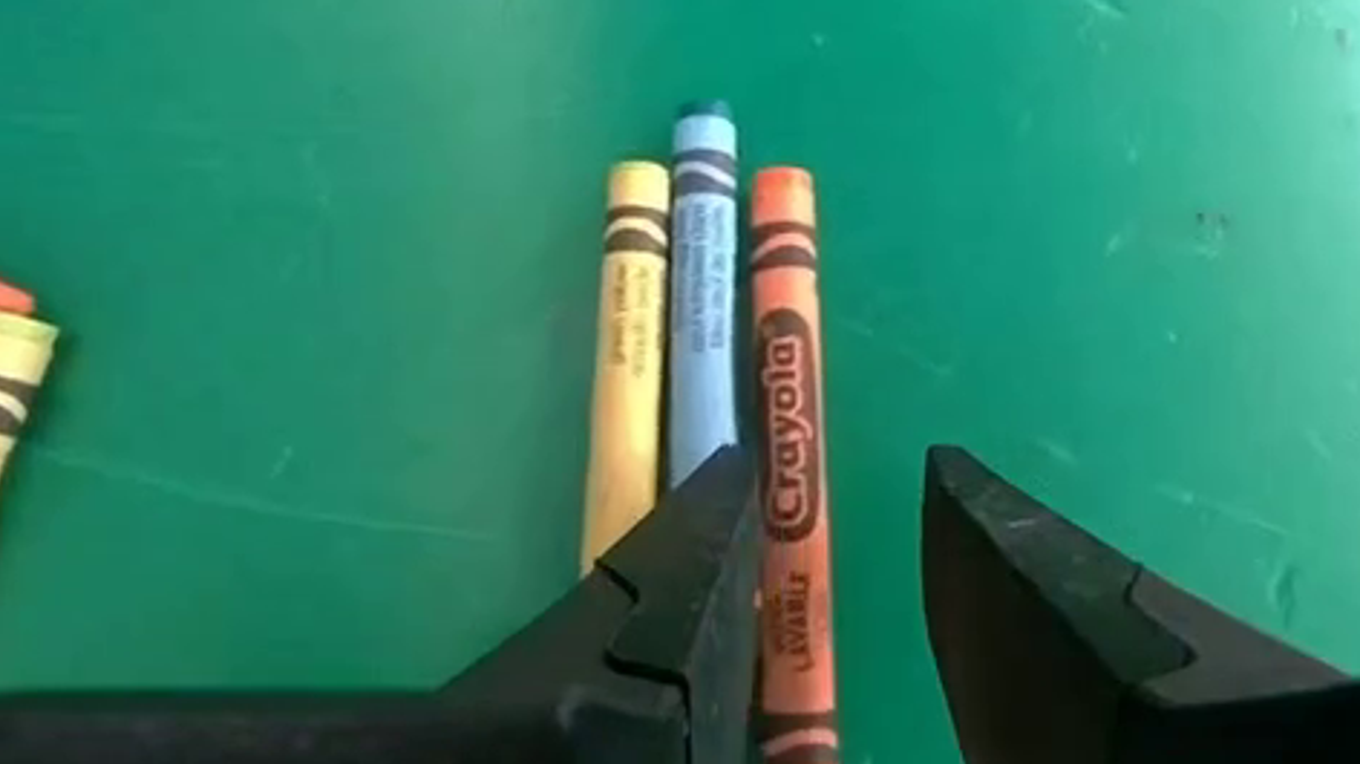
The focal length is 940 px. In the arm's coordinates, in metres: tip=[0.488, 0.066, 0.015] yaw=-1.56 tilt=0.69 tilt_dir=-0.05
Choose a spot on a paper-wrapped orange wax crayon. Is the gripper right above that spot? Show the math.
Paper-wrapped orange wax crayon: pixel (782, 491)
Spot straight below the gripper: (847, 512)
Offset right in the image ≈ -0.009 m
Offset up in the image ≈ 0.001 m
Image right, in the arm's axes = (cos(yaw), sin(yaw)) = (cos(-1.56), sin(-1.56)) = (0.011, -1.000)
Image up, in the arm's axes = (-sin(yaw), cos(yaw)) = (1.000, 0.011)
Move = offset right * image right + offset up * image up = -0.009 * (0.011, -1.000) + 0.001 * (1.000, 0.011) = (0.001, 0.009) m
Target = tip + move = (0.488, 0.066) + (0.001, 0.009) = (0.489, 0.075) m
Distance to move = sqrt(0.001^2 + 0.009^2) = 0.009 m
Lined up (within 0.02 m)? 0.009 < 0.02, so yes
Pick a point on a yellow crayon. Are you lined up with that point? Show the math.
Yellow crayon: pixel (626, 347)
Spot straight below the gripper: (847, 512)
Offset right in the image ≈ -0.029 m
Offset up in the image ≈ 0.019 m
Image right, in the arm's axes = (cos(yaw), sin(yaw)) = (cos(-1.56), sin(-1.56)) = (0.011, -1.000)
Image up, in the arm's axes = (-sin(yaw), cos(yaw)) = (1.000, 0.011)
Move = offset right * image right + offset up * image up = -0.029 * (0.011, -1.000) + 0.019 * (1.000, 0.011) = (0.019, 0.029) m
Target = tip + move = (0.488, 0.066) + (0.019, 0.029) = (0.507, 0.095) m
Distance to move = sqrt(0.019^2 + 0.029^2) = 0.035 m
Lined up (within 0.02 m)? 0.035 >= 0.02, so no
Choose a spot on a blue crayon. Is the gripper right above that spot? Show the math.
Blue crayon: pixel (695, 304)
Spot straight below the gripper: (847, 512)
Offset right in the image ≈ -0.021 m
Offset up in the image ≈ 0.025 m
Image right, in the arm's axes = (cos(yaw), sin(yaw)) = (cos(-1.56), sin(-1.56)) = (0.011, -1.000)
Image up, in the arm's axes = (-sin(yaw), cos(yaw)) = (1.000, 0.011)
Move = offset right * image right + offset up * image up = -0.021 * (0.011, -1.000) + 0.025 * (1.000, 0.011) = (0.025, 0.021) m
Target = tip + move = (0.488, 0.066) + (0.025, 0.021) = (0.513, 0.087) m
Distance to move = sqrt(0.025^2 + 0.021^2) = 0.033 m
Lined up (within 0.02 m)? 0.033 >= 0.02, so no
